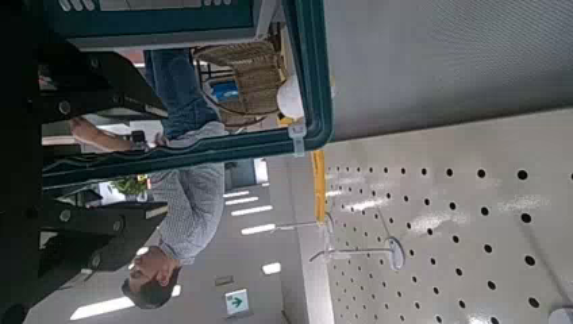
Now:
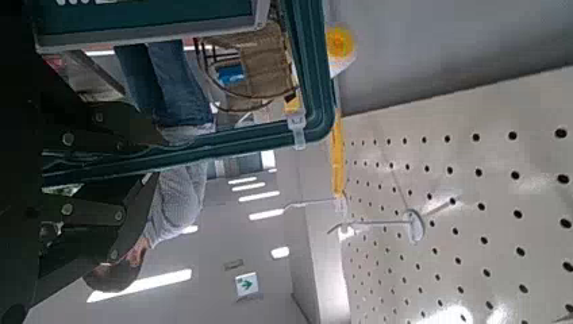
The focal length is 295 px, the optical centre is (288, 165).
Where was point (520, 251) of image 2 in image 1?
[492, 285]
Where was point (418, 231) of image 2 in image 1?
[399, 259]
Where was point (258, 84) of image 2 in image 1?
[252, 101]
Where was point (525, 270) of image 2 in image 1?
[496, 304]
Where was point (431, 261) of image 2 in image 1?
[412, 289]
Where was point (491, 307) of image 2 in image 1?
out of view
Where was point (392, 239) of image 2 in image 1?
[375, 265]
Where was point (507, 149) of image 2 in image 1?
[477, 185]
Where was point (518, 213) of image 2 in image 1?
[488, 248]
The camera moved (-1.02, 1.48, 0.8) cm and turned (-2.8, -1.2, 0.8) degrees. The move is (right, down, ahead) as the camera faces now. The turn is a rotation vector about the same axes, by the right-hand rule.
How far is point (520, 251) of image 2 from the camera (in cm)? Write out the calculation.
Match in image 1: (492, 285)
Lens distortion: small
Corrected for the turn = (492, 285) rotated by (2.8, 1.2, -0.8) degrees = (499, 267)
Shift in x = 499 - 520 = -21 px
Pixels from centre = 499 - 288 = 211 px
Depth = (focal length × move right - pixels from centre × move ahead) / shift = (295 × (-1.02) - 211 × 0.8) / (-21) = (-300.9 - 168.8) / (-21) = -469.7 / (-21) = 22.4 cm
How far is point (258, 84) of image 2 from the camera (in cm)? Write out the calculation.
Match in image 1: (252, 101)
Lens distortion: small
Corrected for the turn = (252, 101) rotated by (2.8, 1.2, -0.8) degrees = (257, 86)
Shift in y = 86 - 84 = 2 px, too small to triangulate
Depth by eye ≈ 194.2 cm
